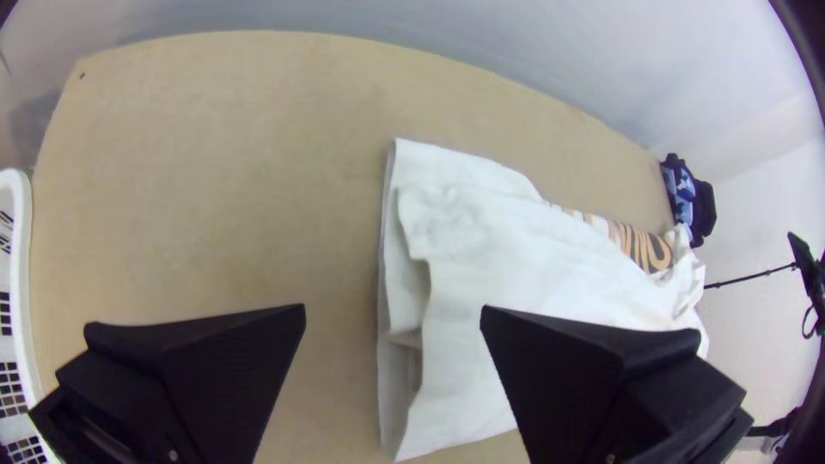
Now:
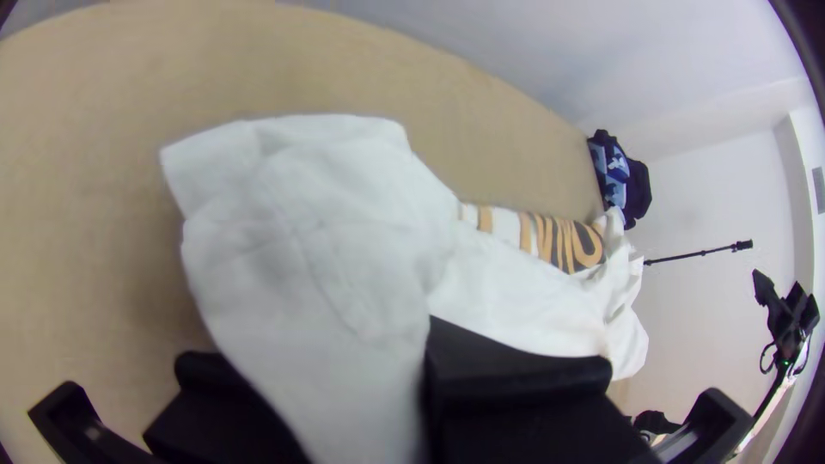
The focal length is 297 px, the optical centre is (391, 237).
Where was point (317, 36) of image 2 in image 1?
[474, 86]
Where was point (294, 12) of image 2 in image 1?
[455, 65]
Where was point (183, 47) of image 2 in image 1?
[391, 83]
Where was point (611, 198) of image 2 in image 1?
[680, 216]
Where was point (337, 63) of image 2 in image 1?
[490, 107]
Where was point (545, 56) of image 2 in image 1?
[620, 89]
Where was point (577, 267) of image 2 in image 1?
[650, 269]
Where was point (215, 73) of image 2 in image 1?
[420, 107]
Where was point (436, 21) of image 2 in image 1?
[536, 64]
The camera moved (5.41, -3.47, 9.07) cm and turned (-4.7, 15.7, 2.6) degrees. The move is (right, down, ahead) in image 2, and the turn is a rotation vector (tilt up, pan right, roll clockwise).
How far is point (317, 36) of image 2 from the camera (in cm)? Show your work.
Match in image 1: (474, 86)
Lens distortion: too large to triangulate
Depth by eye ≈ 16.5 cm
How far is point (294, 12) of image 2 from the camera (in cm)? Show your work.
Match in image 1: (455, 65)
Lens distortion: too large to triangulate
Depth by eye ≈ 15.6 cm
